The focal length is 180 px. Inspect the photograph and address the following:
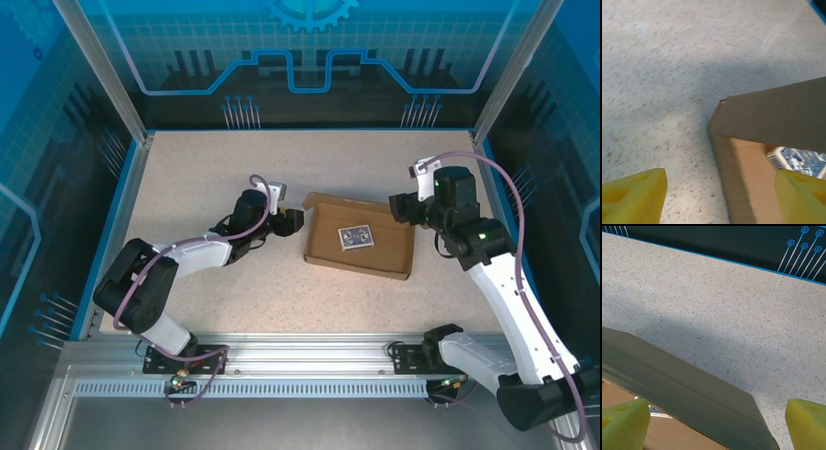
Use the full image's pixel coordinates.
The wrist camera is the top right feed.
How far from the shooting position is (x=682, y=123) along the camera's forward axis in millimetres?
215

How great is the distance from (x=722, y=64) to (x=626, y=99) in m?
0.153

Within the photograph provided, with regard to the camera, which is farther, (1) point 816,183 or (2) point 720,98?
(2) point 720,98

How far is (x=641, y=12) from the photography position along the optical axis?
271mm

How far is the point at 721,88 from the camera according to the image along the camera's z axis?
0.264 metres

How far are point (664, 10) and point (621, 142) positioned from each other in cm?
22.6

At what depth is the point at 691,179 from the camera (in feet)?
0.624

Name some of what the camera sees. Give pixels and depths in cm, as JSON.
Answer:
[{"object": "card pack", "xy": [800, 161], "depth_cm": 23.0}, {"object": "brown cardboard panel", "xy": [792, 112], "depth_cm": 10.6}]

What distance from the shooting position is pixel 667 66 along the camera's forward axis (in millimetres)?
245

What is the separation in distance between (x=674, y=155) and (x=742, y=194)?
80 millimetres

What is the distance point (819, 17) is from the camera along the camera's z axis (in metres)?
0.567

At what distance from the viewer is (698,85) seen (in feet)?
0.821

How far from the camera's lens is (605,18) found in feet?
0.788

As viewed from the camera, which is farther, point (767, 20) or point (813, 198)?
point (767, 20)

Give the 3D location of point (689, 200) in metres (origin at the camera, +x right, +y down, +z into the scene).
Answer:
(-0.024, 0.088, 0.180)

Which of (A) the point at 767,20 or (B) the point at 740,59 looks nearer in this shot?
(B) the point at 740,59

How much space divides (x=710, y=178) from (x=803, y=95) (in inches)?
5.32

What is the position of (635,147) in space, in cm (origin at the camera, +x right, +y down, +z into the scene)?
(-7.8, 3.6, 18.3)
